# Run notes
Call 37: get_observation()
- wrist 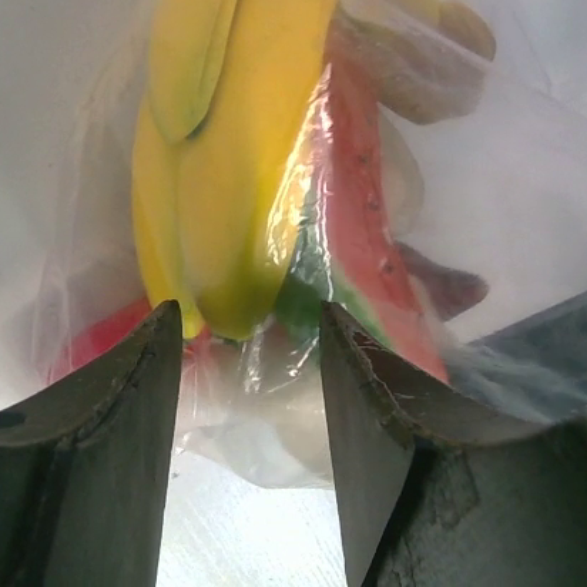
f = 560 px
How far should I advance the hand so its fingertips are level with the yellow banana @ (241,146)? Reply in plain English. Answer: The yellow banana @ (241,146) is 2.4 centimetres ahead.
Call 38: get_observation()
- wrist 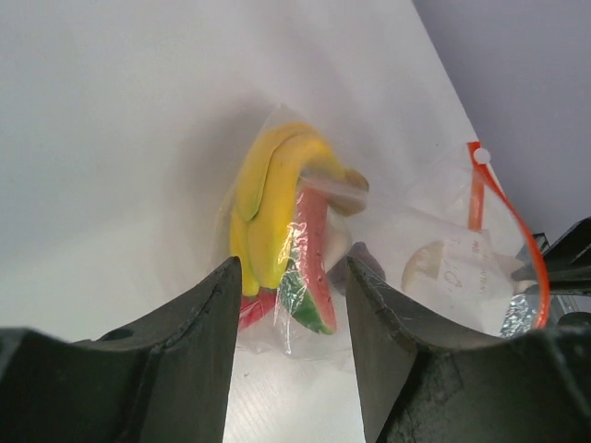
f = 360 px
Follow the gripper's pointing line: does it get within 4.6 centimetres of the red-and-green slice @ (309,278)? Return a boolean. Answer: False
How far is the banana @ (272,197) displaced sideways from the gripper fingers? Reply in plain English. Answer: Approximately 1.6 centimetres to the left.
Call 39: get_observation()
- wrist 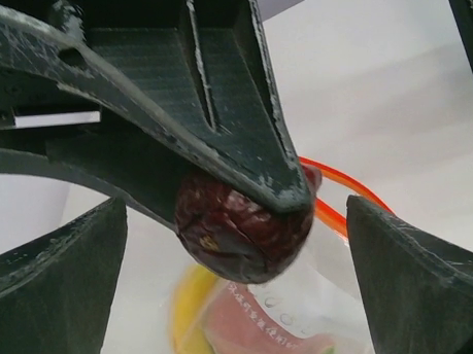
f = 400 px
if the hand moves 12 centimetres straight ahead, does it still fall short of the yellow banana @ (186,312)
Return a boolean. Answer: False
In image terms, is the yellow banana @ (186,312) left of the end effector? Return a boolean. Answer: True
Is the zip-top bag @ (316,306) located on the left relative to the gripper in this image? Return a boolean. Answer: False
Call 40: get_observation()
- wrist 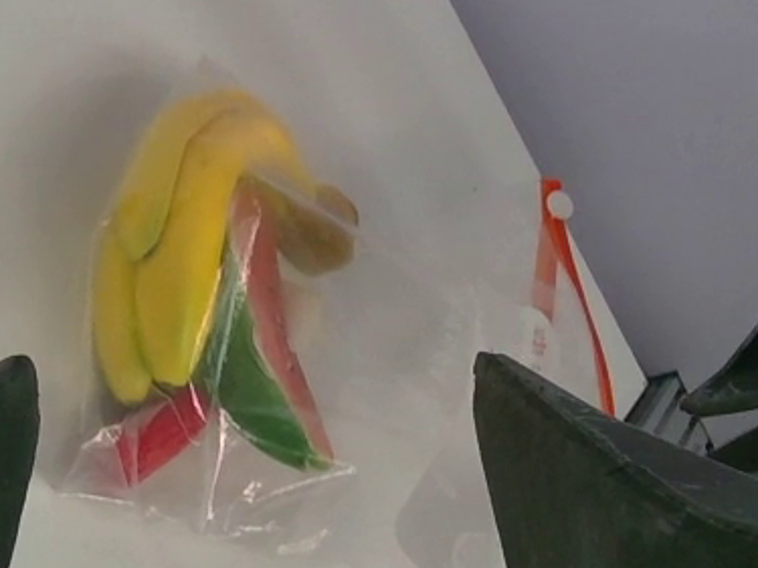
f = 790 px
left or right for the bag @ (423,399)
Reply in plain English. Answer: That's right.
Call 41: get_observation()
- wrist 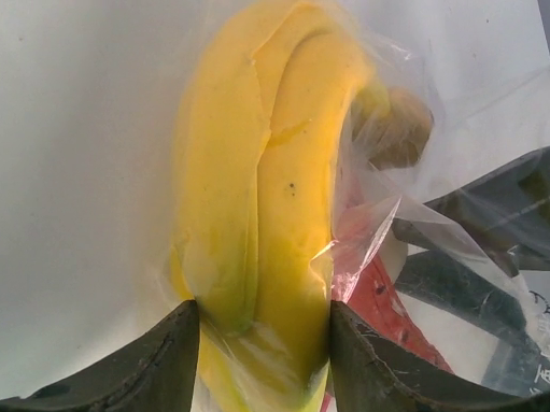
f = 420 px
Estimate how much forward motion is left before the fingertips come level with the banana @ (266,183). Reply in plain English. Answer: The banana @ (266,183) is 0.8 centimetres ahead.
